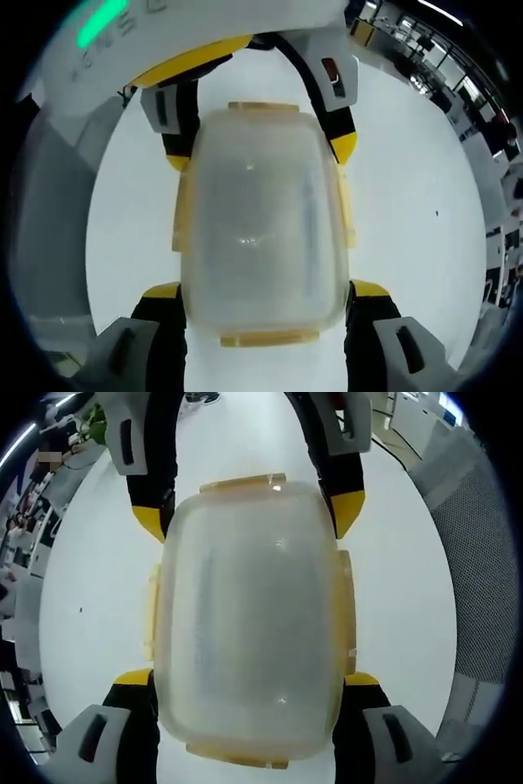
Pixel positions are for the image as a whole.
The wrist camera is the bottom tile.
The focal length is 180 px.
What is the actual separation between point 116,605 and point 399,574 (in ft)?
1.145

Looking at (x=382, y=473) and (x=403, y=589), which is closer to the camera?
(x=403, y=589)

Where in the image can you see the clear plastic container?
[247,620]

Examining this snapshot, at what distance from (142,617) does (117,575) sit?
95mm

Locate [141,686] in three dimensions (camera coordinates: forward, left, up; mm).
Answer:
(63, 58, -48)

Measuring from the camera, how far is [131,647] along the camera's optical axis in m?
0.169

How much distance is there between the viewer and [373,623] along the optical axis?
138 millimetres

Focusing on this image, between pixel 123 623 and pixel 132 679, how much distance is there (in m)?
0.158

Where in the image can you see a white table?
[91, 594]

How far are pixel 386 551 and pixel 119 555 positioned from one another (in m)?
0.351

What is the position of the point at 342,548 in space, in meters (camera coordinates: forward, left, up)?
(0.159, -0.079, 0.037)

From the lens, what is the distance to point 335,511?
0.088 metres

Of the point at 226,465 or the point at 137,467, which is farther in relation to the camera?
the point at 226,465

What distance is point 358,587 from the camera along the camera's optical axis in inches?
5.82

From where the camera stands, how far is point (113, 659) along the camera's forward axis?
0.171 metres

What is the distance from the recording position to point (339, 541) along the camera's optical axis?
161mm

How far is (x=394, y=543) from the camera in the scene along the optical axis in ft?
0.494

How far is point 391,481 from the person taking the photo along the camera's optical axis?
0.555 feet

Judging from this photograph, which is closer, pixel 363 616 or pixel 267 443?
pixel 363 616
